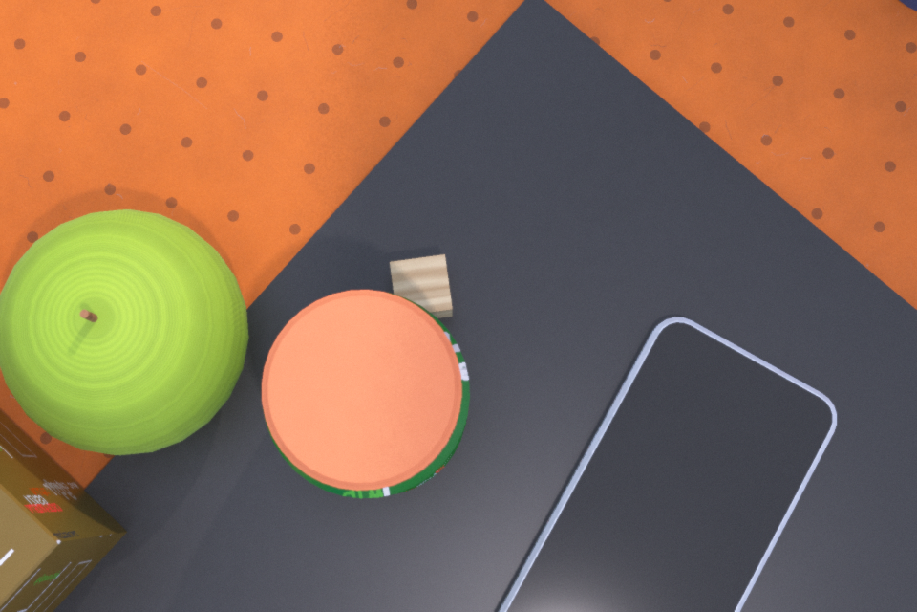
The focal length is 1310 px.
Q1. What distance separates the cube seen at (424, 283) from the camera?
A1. It's about 44.4 cm away.

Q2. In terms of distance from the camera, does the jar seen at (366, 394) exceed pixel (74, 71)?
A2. no

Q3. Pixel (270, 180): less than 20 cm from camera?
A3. no

